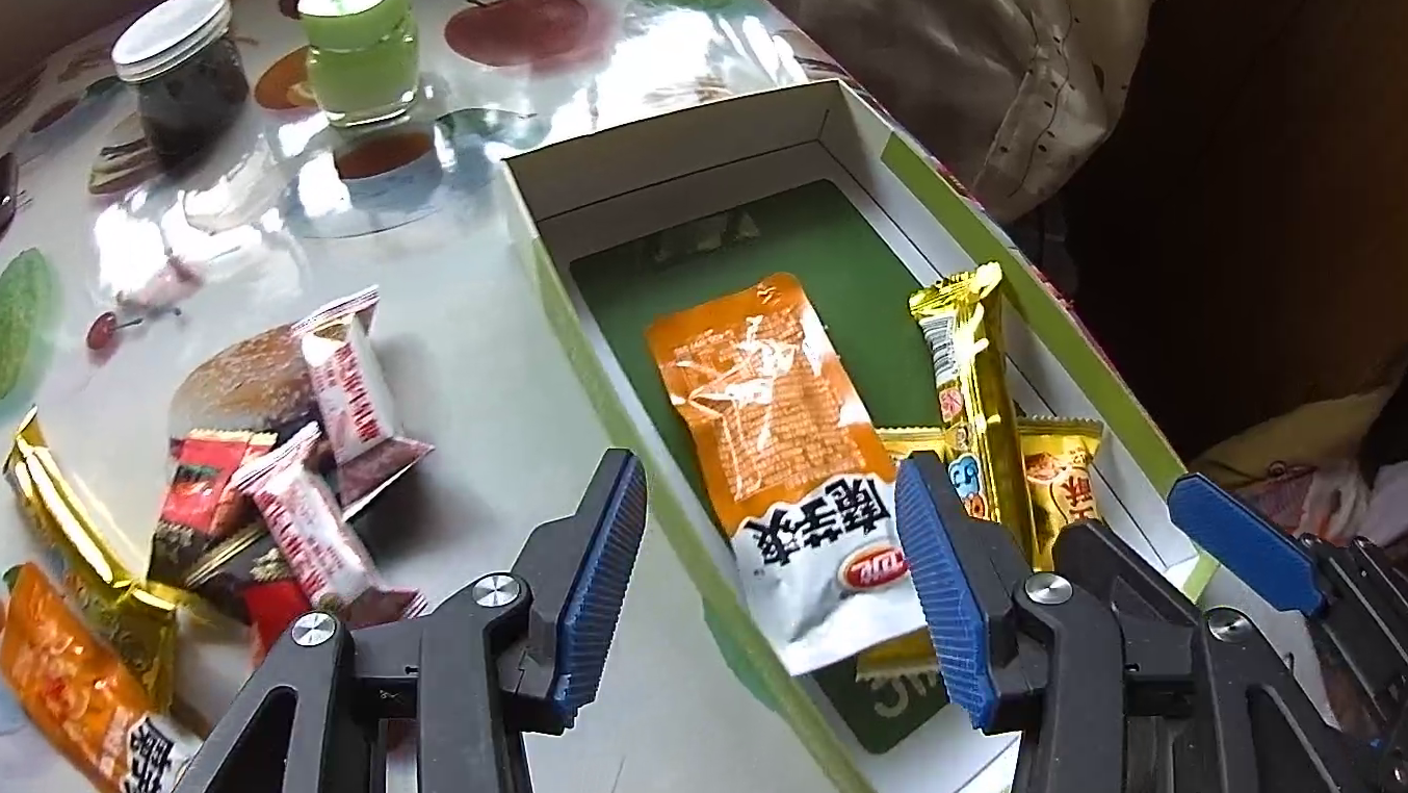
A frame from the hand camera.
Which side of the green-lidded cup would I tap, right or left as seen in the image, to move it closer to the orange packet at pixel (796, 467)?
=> left
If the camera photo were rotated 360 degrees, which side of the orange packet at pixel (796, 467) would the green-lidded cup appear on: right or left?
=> left
